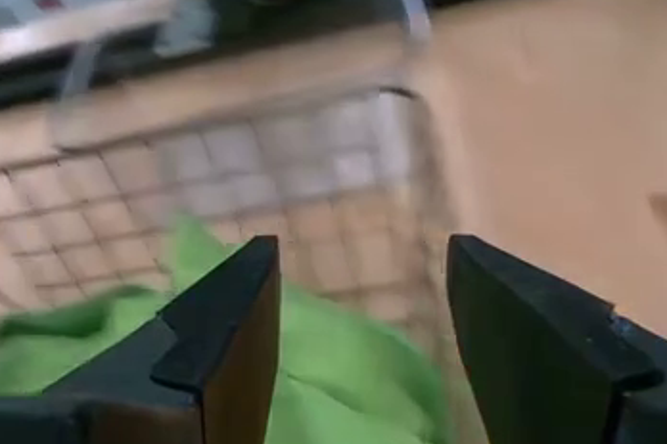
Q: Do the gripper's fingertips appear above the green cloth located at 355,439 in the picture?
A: yes
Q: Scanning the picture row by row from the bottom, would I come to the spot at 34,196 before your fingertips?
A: no
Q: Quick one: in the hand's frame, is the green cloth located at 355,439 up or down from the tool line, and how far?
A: down by 0.112 m
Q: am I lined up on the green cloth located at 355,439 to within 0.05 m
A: no
